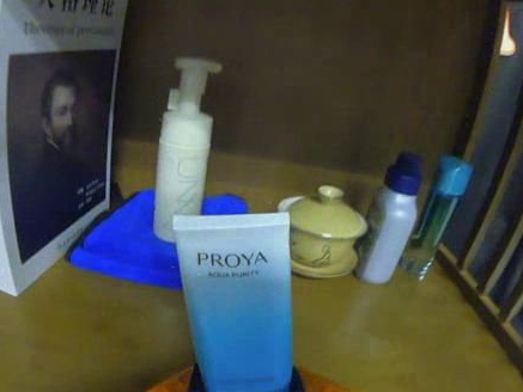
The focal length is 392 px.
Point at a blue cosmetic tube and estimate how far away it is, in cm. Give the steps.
Position in the image: (237, 322)
Edges: (194, 346), (293, 342)
Apparent size = sqrt((293 - 194)**2 + (346 - 342)**2) = 99 px
True size ~ 3.2 cm
Depth = focal length * true size / apparent size = 392 * 3.2 / 99 = 12.7 cm
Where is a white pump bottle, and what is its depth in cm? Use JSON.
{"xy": [183, 162], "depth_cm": 31.1}
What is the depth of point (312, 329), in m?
0.281
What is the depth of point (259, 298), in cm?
11.6
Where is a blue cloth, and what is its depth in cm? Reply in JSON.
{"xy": [127, 250], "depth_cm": 30.8}
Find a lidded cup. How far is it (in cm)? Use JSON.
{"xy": [324, 229], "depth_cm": 31.6}
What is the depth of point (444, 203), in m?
0.344
